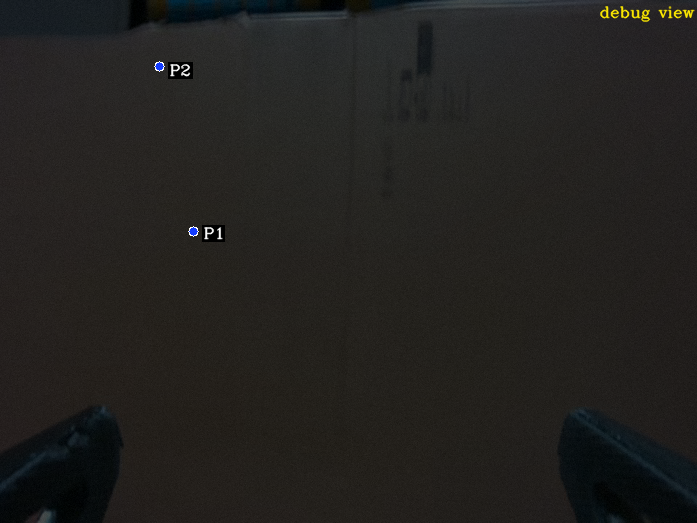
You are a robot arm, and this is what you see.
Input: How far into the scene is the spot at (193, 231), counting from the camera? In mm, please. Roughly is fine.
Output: About 682 millimetres
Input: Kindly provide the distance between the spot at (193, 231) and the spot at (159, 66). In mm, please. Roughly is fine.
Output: About 248 millimetres
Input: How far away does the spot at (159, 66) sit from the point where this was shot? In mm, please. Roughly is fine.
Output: About 678 millimetres
